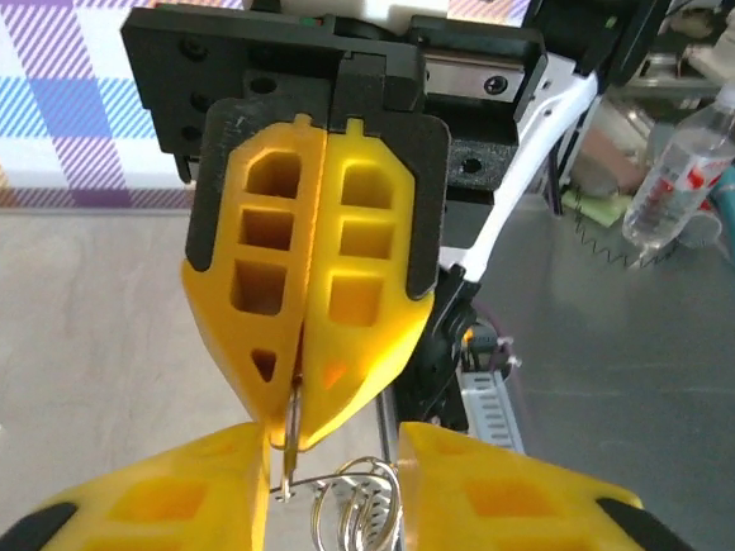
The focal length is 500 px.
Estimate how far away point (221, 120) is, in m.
0.103
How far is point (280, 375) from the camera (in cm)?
9.1
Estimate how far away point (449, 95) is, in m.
0.129
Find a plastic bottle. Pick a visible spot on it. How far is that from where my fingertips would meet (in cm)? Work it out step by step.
Where the fingertips would meet: pixel (332, 450), depth ≈ 9.3 cm
Plastic bottle: pixel (703, 146), depth ≈ 58.1 cm
Ahead = object depth - fingertip depth = 58.1 - 9.3 = 48.8 cm
Right of the fingertips ≈ 44.2 cm
Down from the fingertips ≈ -17.3 cm
Distance = √(ahead² + right² + down²) = √(48.8² + 44.2² + (-17.3)²) = 68.1 cm
